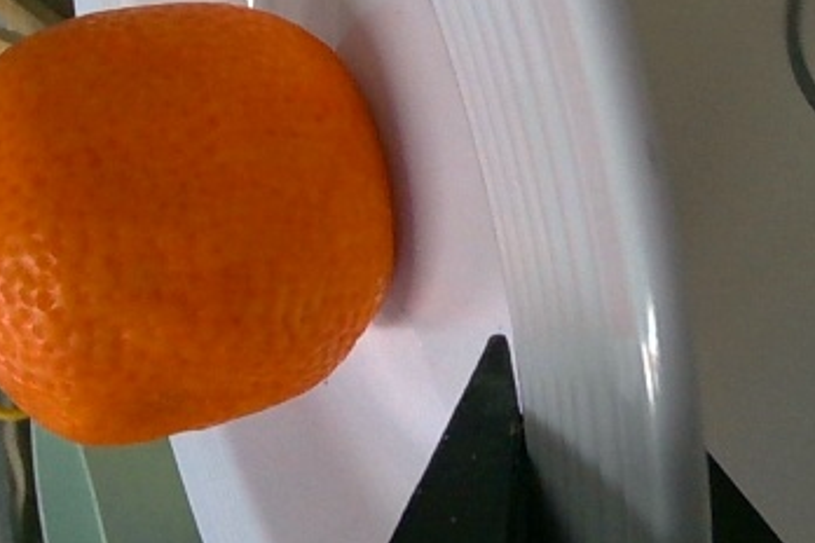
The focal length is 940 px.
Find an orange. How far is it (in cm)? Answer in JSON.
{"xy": [160, 176], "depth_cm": 12.6}
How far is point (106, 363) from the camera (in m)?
0.124
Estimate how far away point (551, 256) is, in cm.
7.1
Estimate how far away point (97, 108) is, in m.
0.127
